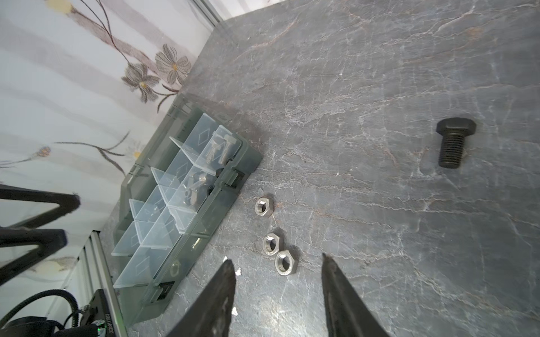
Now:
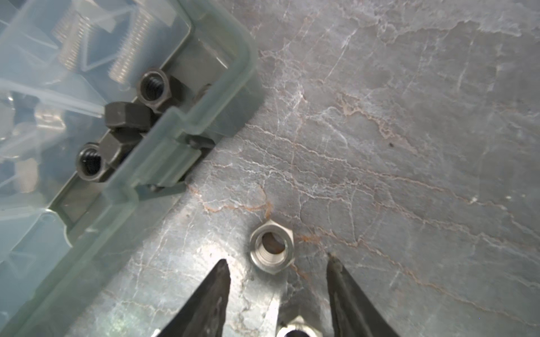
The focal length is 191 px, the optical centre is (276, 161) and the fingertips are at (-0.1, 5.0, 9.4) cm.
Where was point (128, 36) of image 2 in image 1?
[223, 149]
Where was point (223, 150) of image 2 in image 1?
[250, 179]
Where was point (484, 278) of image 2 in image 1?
[347, 206]
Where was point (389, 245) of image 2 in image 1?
[307, 201]
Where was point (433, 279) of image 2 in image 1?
[326, 211]
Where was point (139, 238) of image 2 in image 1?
[222, 214]
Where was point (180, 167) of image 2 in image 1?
[232, 178]
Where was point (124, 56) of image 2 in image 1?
[222, 155]
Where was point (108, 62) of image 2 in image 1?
[218, 157]
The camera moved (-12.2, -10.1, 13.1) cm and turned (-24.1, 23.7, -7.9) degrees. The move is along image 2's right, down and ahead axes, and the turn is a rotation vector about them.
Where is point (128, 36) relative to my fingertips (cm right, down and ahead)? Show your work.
Match in image 1: (223, 149)
Lens distortion: small, but non-square pixels can throw off triangulation
Depth by eye ≈ 9.2 cm
Right of the camera ≈ -7.2 cm
Down from the camera ≈ -5.7 cm
Offset = (right, down, depth) - fingertips = (-7.2, -5.7, 9.2) - (-0.1, 5.0, 9.4) = (-7.1, -10.7, -0.2) cm
Between the fingers? no
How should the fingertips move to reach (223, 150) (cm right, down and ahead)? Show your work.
Match in image 1: (250, 179)
Lens distortion: small, but non-square pixels can throw off triangulation
Depth by eye ≈ 11.5 cm
Right of the camera = (x - centre x) · depth / focal length = (223 - 276) · 11.5 / 191 = -3.2 cm
Down from the camera = (y - centre y) · depth / focal length = (150 - 161) · 11.5 / 191 = -0.7 cm
Offset = (right, down, depth) - fingertips = (-3.2, -0.7, 11.5) - (-0.1, 5.0, 9.4) = (-3.1, -5.7, 2.1) cm
Between the fingers? no
